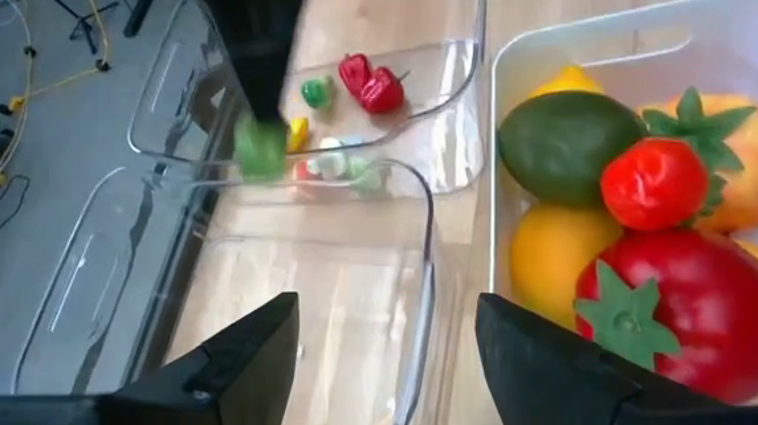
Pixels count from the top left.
Operator: With fake shallow focus locked on the nearest part of the scene, which of the red pepper near (354,66) or the red tomato near (655,179) would look crisper?
Robot: The red tomato.
Operator: After rotating the photo 90 degrees clockwise, is the red tomato near (655,179) lower or higher than the red pepper near (354,66)?
Robot: Lower.
Operator: If a fog effect that thickens with distance were added to this image, which of the red tomato near (655,179) or the red pepper near (354,66) would look more washed out?
Robot: The red pepper.
Operator: If I want to set a napkin beside the red pepper near (354,66) on the side away from the red tomato near (655,179), which side of the red pepper near (354,66) is that in the image, right or left?
Robot: Left.
